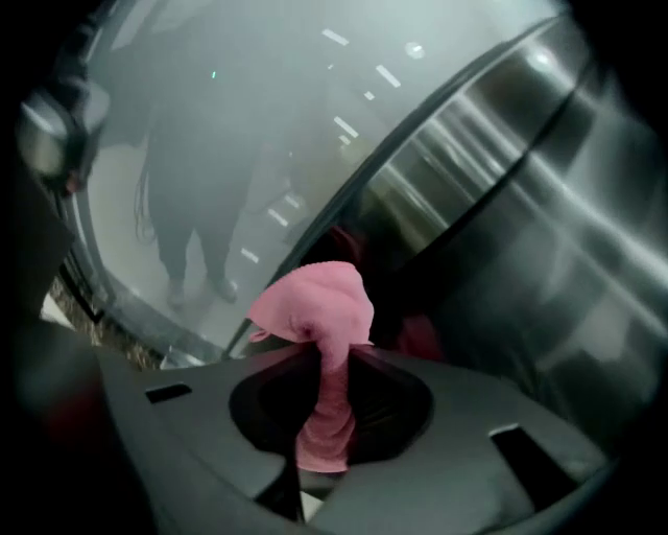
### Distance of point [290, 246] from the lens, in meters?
0.153 m.

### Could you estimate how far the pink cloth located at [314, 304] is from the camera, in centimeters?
10.0 cm.

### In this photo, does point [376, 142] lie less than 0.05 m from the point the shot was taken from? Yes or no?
No.

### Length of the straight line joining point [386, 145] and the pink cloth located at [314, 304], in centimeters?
12.9 cm.

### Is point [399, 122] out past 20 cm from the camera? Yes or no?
No.

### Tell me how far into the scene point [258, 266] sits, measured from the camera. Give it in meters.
0.167 m.

